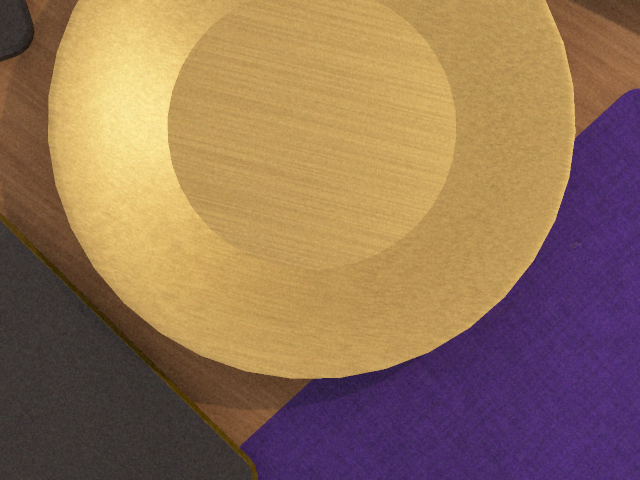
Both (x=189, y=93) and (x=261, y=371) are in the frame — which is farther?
(x=189, y=93)

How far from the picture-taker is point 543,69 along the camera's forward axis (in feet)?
1.671

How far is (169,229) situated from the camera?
0.514 meters

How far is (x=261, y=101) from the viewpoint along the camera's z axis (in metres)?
0.526

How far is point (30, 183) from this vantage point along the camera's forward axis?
0.526m

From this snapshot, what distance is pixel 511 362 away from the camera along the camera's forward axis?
0.516 meters

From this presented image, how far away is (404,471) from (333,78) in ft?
0.516

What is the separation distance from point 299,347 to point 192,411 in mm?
49

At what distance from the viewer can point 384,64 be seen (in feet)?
1.731

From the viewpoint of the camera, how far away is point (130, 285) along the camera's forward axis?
497mm

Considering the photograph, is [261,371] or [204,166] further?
[204,166]

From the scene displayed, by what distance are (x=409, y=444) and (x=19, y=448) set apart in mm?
150

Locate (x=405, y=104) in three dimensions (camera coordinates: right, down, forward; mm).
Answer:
(34, -54, 525)

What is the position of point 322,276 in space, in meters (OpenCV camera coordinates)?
(0.001, 0.014, 0.515)

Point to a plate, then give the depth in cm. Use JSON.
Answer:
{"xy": [311, 168], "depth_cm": 52.2}

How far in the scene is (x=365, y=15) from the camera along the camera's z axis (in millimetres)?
530

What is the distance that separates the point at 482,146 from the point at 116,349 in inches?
6.42
